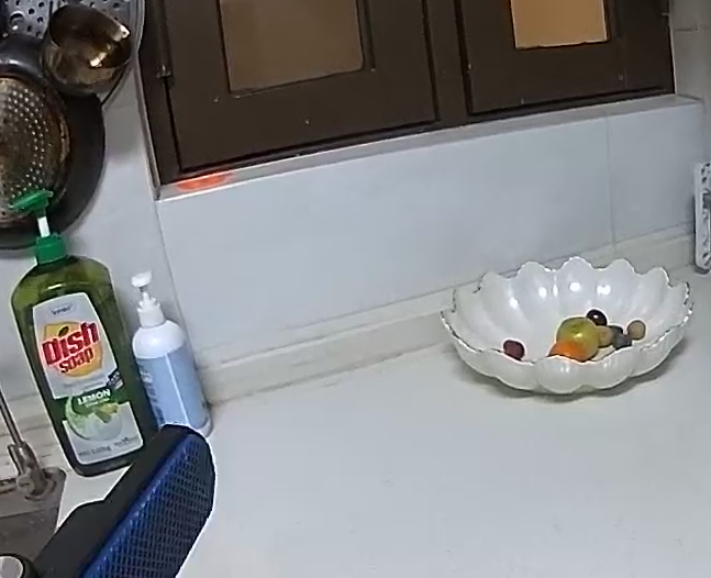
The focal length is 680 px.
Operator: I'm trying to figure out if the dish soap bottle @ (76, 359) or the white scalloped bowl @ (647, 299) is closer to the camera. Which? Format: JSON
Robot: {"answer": "dish soap bottle"}
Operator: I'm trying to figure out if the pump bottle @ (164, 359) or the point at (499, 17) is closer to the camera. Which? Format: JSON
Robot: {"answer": "pump bottle @ (164, 359)"}
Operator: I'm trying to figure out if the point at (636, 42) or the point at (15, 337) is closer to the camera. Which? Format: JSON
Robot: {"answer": "point at (15, 337)"}
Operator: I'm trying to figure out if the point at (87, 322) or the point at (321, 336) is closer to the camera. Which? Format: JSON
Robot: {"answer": "point at (87, 322)"}
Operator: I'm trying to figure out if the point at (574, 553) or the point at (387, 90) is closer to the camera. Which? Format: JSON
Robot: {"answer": "point at (574, 553)"}
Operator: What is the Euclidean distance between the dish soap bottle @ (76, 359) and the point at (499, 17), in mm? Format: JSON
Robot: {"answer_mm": 677}
